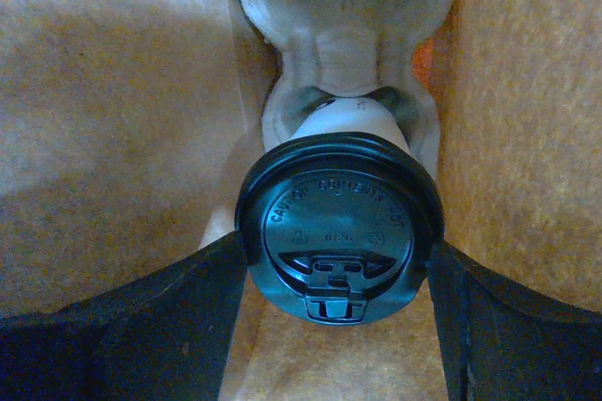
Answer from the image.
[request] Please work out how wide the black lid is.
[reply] Around 8.0 cm
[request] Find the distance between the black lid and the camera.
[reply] Around 13.5 cm
